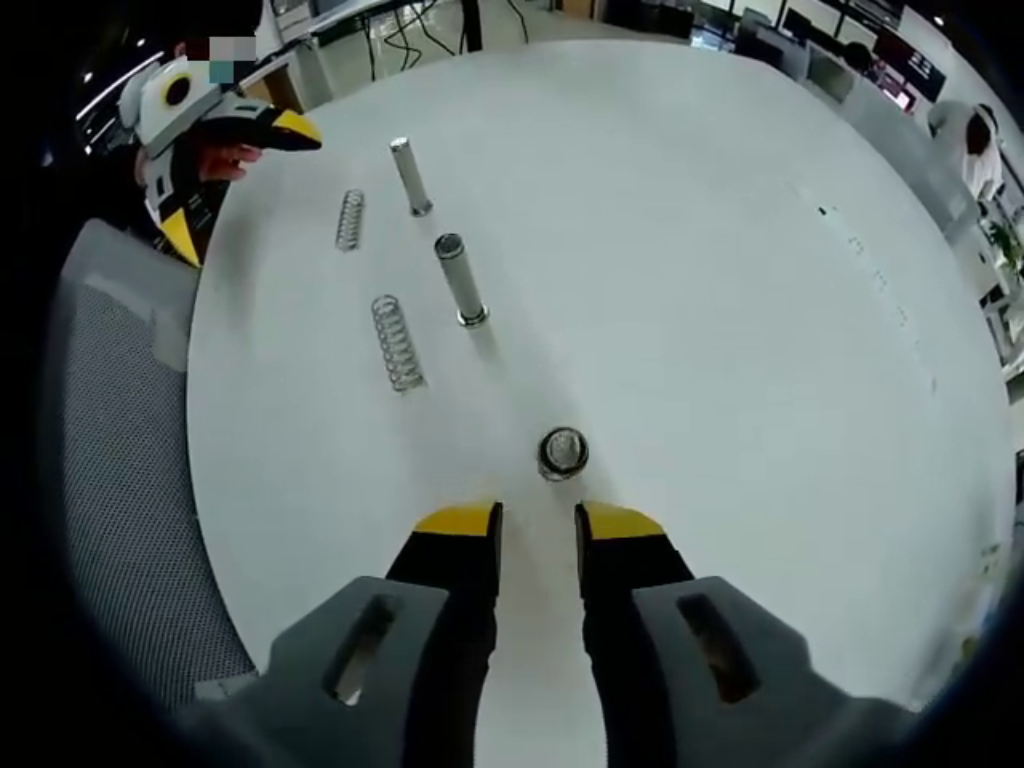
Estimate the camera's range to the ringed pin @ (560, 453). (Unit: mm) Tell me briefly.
The ringed pin @ (560, 453) lies at roughly 147mm from the camera.
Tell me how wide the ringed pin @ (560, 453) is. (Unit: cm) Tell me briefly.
The width across the ringed pin @ (560, 453) works out to 2.2cm.
